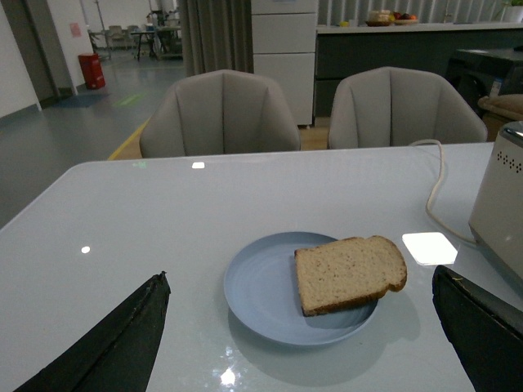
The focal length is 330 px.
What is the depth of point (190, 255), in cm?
50.7
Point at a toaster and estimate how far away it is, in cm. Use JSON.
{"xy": [496, 216], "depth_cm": 44.9}
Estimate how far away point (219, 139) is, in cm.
105.1
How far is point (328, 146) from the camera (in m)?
0.935
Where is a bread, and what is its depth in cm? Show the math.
Location: (344, 273)
Endpoints: (298, 284), (403, 261)
Span in pixels = sqrt((403 - 298)**2 + (284 - 261)**2) = 107 px
True span ~ 13.3 cm
Distance from the camera = focal length * true span / span in pixels = 330 * 13.3 / 107 = 41.0 cm
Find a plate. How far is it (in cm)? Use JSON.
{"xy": [260, 283], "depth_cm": 44.2}
